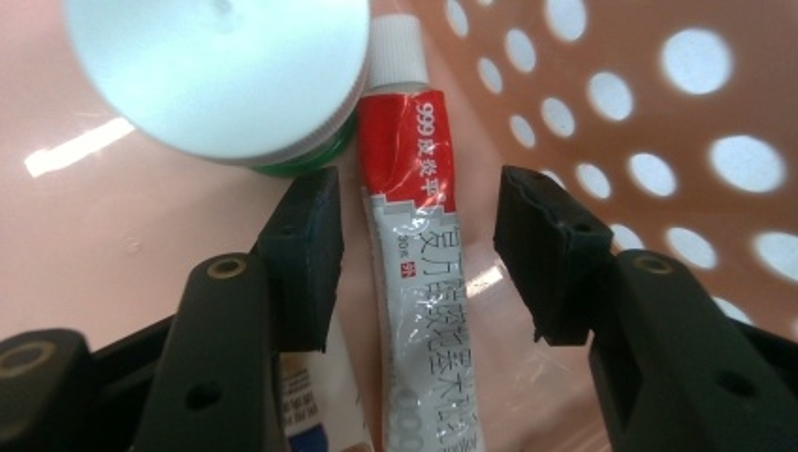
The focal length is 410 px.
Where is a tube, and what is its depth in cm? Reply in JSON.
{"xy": [418, 283], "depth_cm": 10.0}
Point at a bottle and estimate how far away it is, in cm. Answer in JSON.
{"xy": [221, 72], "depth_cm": 5.6}
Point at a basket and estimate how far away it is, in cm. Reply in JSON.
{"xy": [659, 113], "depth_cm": 6.0}
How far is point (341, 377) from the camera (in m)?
0.09
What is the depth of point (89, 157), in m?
0.10
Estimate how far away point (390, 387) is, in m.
0.10
